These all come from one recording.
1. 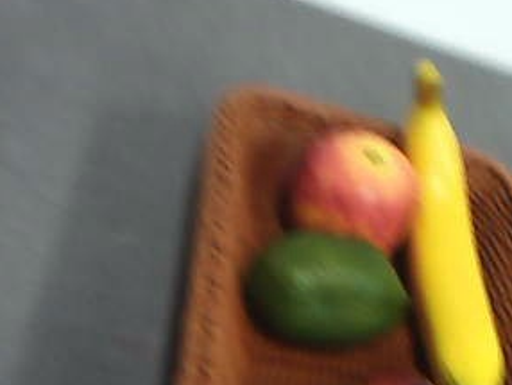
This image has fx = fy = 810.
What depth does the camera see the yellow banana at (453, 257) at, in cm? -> approximately 43 centimetres
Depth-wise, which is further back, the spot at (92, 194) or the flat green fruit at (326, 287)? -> the spot at (92, 194)
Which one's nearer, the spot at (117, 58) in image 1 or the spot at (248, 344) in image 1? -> the spot at (248, 344) in image 1
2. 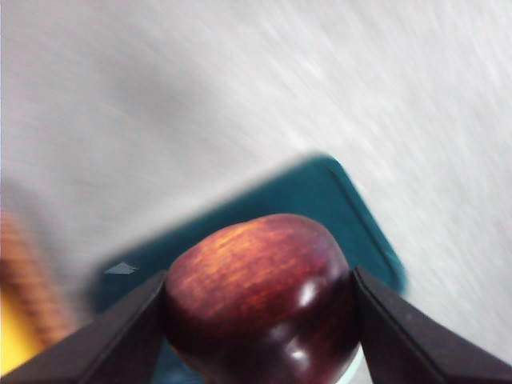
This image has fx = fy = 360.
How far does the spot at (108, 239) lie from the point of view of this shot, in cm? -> approximately 33 centimetres
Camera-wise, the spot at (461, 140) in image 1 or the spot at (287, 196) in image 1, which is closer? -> the spot at (287, 196) in image 1
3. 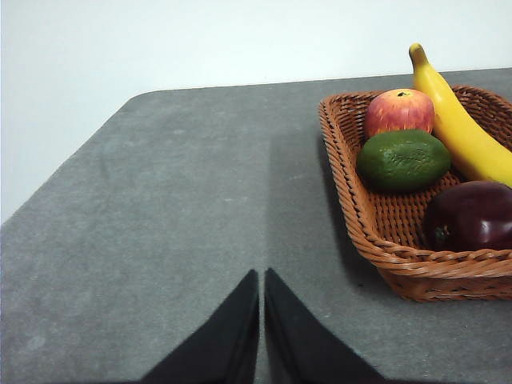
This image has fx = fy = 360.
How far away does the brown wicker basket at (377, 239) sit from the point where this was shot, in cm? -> approximately 21 centimetres
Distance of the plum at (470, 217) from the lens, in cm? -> approximately 24 centimetres
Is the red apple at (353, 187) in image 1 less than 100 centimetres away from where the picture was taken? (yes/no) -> yes
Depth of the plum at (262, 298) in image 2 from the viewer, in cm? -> approximately 9 centimetres
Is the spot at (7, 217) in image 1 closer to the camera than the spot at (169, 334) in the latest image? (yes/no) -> no
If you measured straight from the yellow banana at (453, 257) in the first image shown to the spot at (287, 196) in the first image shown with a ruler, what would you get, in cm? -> approximately 10 centimetres
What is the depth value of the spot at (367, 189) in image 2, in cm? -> approximately 39 centimetres
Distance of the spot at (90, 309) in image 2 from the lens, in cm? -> approximately 31 centimetres
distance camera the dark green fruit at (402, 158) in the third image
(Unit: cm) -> approximately 32 centimetres
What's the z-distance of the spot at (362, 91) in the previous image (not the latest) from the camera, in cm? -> approximately 42 centimetres
